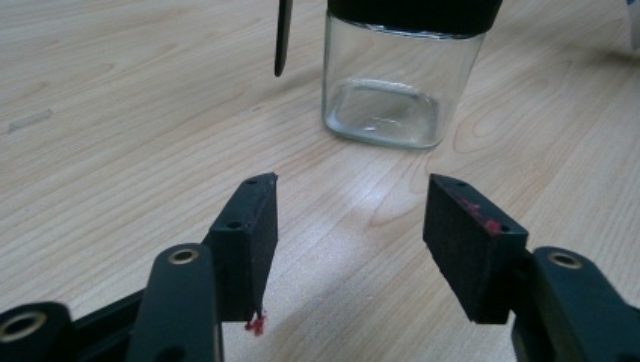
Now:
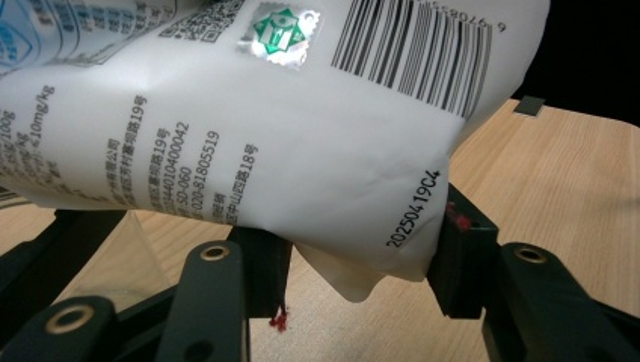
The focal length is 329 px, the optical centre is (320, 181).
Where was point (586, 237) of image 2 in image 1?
out of view
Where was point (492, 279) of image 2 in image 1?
on the gripper
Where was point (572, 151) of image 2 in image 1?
out of view
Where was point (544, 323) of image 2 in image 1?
on the gripper
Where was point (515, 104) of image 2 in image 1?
out of view
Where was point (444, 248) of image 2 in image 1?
on the gripper
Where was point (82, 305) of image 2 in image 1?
on the gripper
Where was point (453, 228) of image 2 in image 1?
on the gripper
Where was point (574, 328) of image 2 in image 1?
on the gripper
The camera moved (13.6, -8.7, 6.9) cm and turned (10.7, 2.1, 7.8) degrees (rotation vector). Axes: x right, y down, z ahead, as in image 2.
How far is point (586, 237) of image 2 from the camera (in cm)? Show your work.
Match in image 1: out of view, so can't triangulate
Depth: about 19.5 cm
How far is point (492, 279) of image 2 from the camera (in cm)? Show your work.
Match in image 1: it moves with the camera, so can't triangulate
Depth: about 7.2 cm
